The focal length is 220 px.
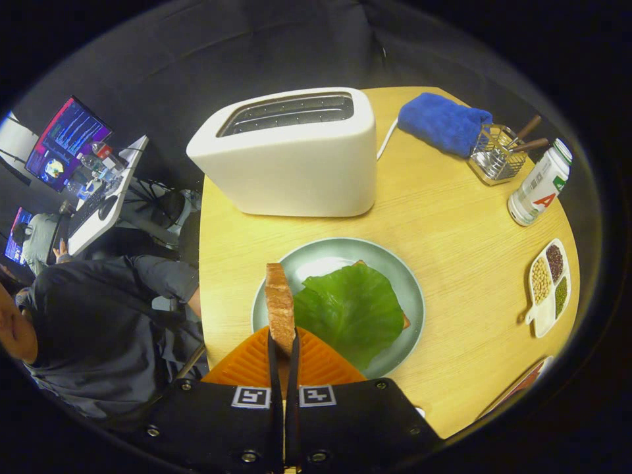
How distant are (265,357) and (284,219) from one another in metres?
0.29

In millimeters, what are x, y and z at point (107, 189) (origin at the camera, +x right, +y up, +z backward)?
(-793, 231, -526)

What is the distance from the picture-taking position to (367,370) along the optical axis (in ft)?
0.71

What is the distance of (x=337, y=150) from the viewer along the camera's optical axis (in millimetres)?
186

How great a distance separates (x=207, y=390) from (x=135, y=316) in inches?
15.62

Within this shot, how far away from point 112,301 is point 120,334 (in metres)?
0.09

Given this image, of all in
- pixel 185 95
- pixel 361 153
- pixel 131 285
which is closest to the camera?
pixel 361 153

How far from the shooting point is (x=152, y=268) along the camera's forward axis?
0.37 meters

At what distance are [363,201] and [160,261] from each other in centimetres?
42.6

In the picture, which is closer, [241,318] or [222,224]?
[241,318]

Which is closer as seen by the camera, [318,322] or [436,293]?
[318,322]

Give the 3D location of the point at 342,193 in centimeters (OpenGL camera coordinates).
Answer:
(3.4, 6.0, -25.8)

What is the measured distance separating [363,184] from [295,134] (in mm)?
110

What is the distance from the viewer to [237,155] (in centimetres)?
20.0

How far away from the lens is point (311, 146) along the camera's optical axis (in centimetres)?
18.3

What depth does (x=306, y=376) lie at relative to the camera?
0.267 feet

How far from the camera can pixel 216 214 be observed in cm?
38.8

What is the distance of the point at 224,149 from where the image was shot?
0.19 m

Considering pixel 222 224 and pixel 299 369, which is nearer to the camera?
pixel 299 369

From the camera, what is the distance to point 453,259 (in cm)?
28.8

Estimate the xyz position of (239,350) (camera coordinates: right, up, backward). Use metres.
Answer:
(-0.040, -0.072, -0.098)

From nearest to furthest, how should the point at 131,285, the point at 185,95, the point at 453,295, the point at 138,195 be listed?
1. the point at 453,295
2. the point at 131,285
3. the point at 185,95
4. the point at 138,195

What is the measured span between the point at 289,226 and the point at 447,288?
27.7cm
